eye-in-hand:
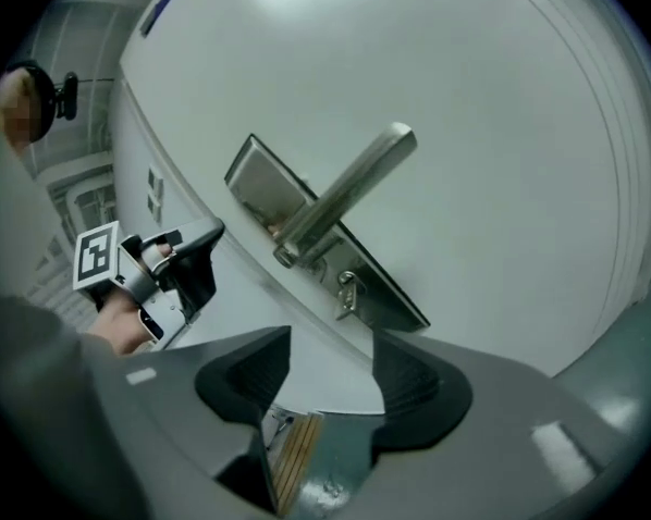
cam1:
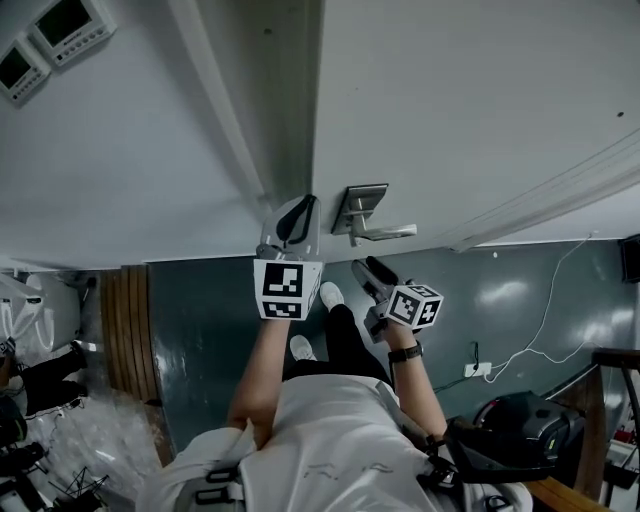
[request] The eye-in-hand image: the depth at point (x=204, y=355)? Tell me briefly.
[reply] Its depth is about 5.0 cm.
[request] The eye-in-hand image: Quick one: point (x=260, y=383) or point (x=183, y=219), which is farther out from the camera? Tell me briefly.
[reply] Point (x=183, y=219) is the more distant one.
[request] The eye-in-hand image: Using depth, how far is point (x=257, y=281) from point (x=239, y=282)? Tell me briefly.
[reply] Roughly 4.7 cm.
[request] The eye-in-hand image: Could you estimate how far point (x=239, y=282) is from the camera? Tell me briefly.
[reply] Somewhere near 37.2 cm.
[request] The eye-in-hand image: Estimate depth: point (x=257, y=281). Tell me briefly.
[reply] It's 37.1 cm away.
